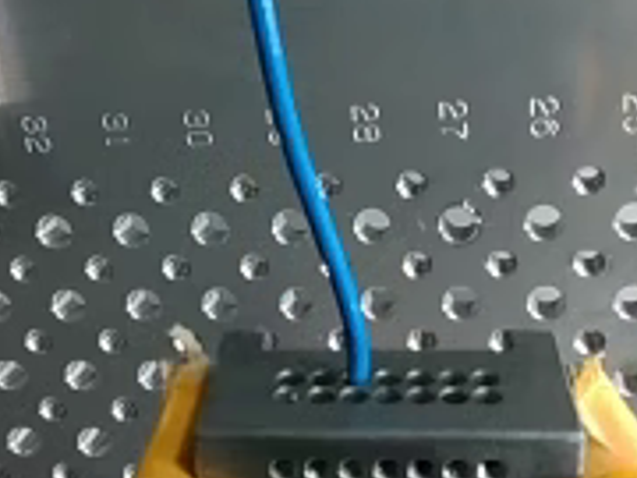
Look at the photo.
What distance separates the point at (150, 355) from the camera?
Along the camera's viewing axis, the point at (150, 355) is 27.5 centimetres out.

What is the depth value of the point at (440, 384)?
The camera's distance to the point at (440, 384) comes out to 11.8 centimetres.

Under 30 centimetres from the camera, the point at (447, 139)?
yes

